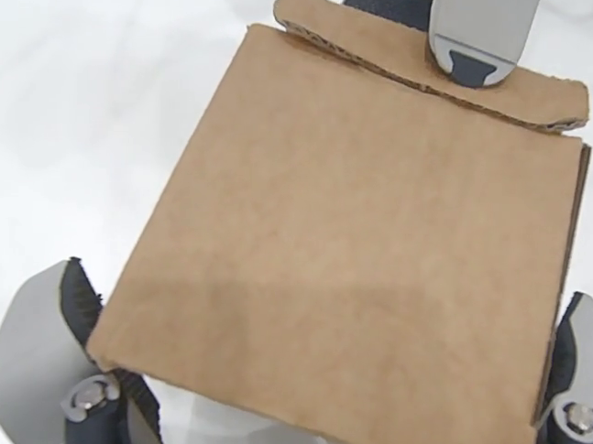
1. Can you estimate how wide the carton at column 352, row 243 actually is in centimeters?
8.4
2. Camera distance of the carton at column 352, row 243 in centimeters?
8.9
